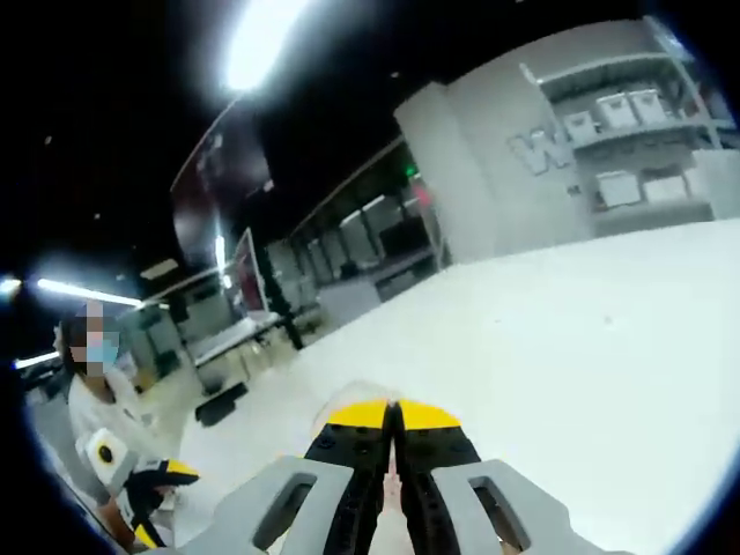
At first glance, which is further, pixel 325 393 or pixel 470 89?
pixel 470 89

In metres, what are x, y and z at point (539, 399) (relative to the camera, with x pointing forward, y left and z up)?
(0.200, -0.162, -0.119)

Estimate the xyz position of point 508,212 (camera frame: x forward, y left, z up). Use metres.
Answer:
(2.356, -1.346, 0.817)

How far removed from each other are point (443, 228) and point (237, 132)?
2.765m

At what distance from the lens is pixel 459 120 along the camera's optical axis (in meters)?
2.269

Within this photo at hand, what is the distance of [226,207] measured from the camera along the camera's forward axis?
0.576m

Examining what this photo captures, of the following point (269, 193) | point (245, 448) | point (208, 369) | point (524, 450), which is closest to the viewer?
point (524, 450)

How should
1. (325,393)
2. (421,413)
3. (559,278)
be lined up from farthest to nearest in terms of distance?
(559,278) > (325,393) > (421,413)

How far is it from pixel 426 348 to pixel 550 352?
8.93 inches

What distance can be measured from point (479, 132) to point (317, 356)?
2.772 meters

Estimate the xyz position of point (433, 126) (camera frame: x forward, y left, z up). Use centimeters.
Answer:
(252.6, -58.9, 198.9)

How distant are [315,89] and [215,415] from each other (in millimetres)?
3034

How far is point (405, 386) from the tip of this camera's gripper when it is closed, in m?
0.229

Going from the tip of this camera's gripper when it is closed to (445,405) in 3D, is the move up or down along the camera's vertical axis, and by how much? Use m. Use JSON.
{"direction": "down", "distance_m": 0.088}

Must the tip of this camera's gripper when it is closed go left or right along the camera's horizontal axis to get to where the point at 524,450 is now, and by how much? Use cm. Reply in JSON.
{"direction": "right", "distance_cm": 11.0}

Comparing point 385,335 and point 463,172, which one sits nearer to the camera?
point 385,335

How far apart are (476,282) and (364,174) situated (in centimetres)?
378.5

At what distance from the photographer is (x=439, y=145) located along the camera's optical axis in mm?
2580

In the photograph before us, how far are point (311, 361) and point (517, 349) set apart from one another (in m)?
0.476

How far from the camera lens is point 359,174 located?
397.6 centimetres

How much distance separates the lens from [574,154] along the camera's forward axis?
5.022 feet

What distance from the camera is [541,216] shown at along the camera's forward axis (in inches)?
82.47

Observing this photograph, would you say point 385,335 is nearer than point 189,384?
Yes

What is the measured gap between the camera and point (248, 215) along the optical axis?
1.916 ft

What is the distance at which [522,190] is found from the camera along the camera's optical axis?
2147 millimetres

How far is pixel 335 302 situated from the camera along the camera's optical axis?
2714mm

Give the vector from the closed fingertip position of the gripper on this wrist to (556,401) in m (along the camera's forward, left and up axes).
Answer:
(0.056, -0.163, -0.062)
